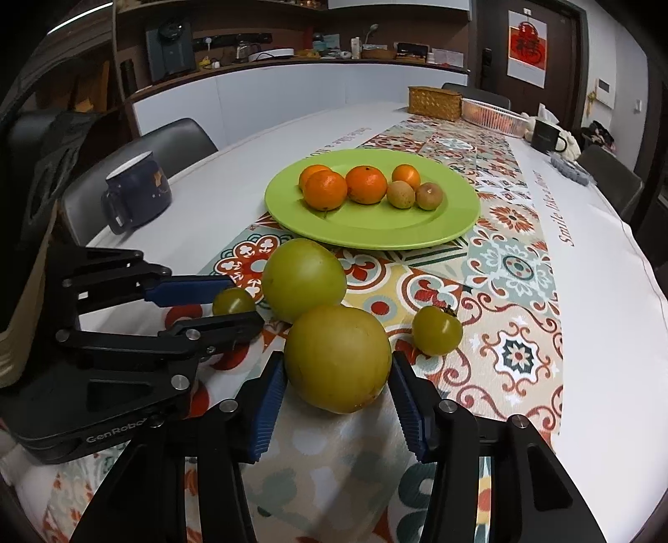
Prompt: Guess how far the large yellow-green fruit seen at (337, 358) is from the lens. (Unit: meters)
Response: 0.096

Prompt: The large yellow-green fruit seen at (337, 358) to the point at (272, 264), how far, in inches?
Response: 2.6

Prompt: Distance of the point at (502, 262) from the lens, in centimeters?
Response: 18.9

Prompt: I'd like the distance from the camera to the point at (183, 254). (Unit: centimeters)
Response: 21.7

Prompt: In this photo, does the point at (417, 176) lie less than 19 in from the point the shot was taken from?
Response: Yes

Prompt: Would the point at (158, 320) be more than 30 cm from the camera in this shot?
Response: No

